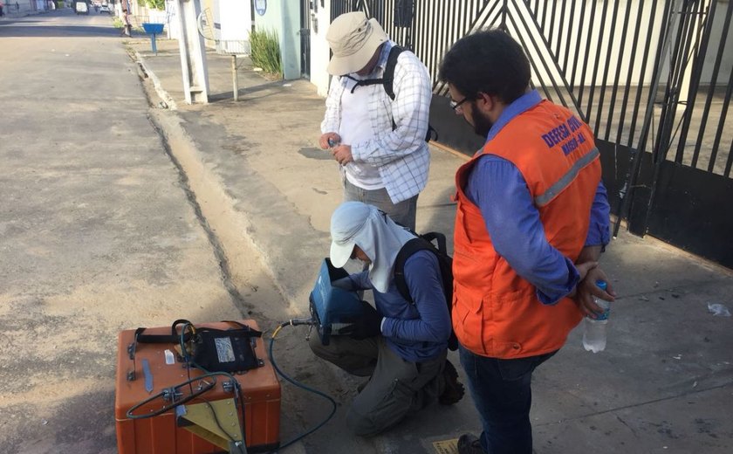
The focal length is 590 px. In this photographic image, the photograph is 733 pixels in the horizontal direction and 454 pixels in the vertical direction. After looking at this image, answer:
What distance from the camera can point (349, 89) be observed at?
10.8 ft

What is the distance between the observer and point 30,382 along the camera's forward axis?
10.3 feet

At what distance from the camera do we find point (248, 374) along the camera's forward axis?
2.52m

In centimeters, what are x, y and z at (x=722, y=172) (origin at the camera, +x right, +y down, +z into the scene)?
(382, -59, 633)

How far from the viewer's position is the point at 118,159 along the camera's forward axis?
7375mm

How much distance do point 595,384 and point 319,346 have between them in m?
1.43

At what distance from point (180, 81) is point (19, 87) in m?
3.25

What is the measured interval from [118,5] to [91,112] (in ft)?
173

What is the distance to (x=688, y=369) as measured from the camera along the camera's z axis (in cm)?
313

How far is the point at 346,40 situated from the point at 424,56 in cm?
562

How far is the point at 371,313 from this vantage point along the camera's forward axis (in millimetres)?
2773

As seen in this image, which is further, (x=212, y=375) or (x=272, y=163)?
(x=272, y=163)

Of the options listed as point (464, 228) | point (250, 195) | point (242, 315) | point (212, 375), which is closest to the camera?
point (464, 228)

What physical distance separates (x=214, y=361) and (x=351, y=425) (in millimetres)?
722

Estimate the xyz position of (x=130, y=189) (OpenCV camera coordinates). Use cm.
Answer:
(-252, -40, 629)

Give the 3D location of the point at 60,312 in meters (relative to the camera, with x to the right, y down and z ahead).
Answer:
(-2.00, 0.56, 3.85)

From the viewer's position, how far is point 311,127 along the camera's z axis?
30.2 ft

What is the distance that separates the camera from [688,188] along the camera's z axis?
14.6ft

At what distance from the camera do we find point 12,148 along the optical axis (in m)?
7.65

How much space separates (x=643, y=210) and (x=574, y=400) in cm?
248

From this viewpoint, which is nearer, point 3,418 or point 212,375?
point 212,375

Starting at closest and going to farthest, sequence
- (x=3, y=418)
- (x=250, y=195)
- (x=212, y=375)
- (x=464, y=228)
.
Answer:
1. (x=464, y=228)
2. (x=212, y=375)
3. (x=3, y=418)
4. (x=250, y=195)

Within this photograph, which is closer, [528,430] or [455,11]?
[528,430]
